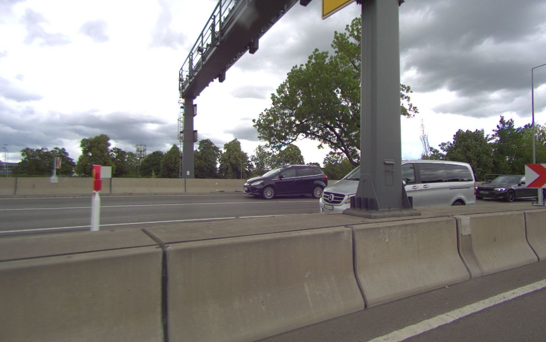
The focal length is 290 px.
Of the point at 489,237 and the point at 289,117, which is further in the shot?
the point at 289,117

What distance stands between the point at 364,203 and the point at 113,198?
438 inches

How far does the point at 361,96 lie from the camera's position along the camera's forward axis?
4.38 metres

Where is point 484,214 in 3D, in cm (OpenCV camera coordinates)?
(339, 67, 469)

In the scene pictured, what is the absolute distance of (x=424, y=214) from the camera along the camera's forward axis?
172 inches

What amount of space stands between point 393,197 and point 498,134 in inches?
1400

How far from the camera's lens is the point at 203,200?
12.3 metres

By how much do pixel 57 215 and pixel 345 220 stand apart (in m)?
8.05

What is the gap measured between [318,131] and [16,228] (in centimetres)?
2548

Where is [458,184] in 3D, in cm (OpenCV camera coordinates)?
(573, 41, 902)

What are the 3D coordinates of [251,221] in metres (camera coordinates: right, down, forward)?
(-0.57, 1.32, 8.04)

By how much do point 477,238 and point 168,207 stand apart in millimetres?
8712

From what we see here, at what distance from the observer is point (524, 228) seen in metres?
5.30

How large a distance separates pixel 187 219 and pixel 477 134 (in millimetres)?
34523

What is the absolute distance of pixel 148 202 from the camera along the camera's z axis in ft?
36.2

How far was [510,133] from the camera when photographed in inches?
1230

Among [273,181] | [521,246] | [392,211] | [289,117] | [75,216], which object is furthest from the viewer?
[289,117]

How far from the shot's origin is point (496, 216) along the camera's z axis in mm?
4855

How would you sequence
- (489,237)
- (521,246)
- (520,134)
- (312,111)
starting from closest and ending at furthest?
(489,237)
(521,246)
(312,111)
(520,134)

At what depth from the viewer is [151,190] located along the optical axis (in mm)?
15082

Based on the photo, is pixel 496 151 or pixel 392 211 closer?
pixel 392 211

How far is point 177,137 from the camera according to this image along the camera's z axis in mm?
17360
